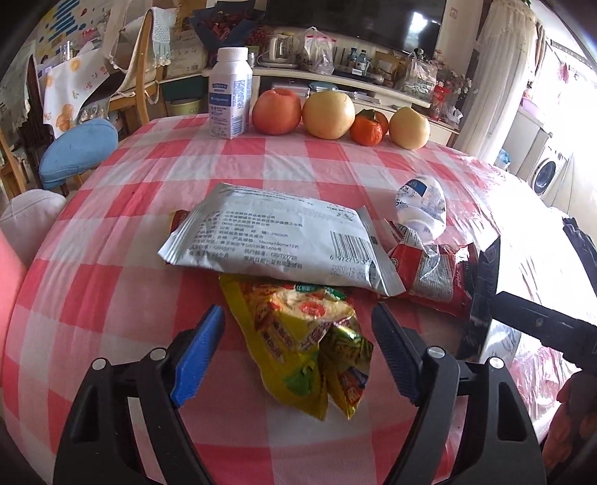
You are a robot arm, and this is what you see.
<question>Quick one: depth of the table at <123, 208>, in centimetres? Tell me briefly.</question>
<answer>The camera is 17.6cm from the table at <123, 208>.</answer>
<question>Give me the depth of the yellow snack bag at <306, 343>. In centimetres, please. Tell me briefly.</question>
<answer>8.9cm.</answer>
<question>How distant is the table at <123, 208> from the yellow snack bag at <306, 343>, in centimetres? Tell me briefly.</question>
<answer>About 21.2cm, straight-line.</answer>
<question>From the surface at <275, 90>, how far is the silver pack at <276, 243>, in centimetres? Tell me briefly.</question>
<answer>Somewhere around 27.7cm.</answer>
<question>Checking: how far is the silver pack at <276, 243> from my camera right now, in centimetres? Tell me briefly.</question>
<answer>Maybe 12.5cm.</answer>
<question>Say which is more distant from the camera: the surface at <457, 133> or the surface at <315, 135>. Tell me briefly.</question>
<answer>My answer is the surface at <457, 133>.</answer>
<question>Give me the depth of the surface at <359, 280>. In centimetres, please. Tell me briefly.</question>
<answer>Its depth is about 12.8cm.</answer>
<question>From the camera, how far is the surface at <463, 97>, in centimetres? Tell me briefly.</question>
<answer>114.9cm or so.</answer>
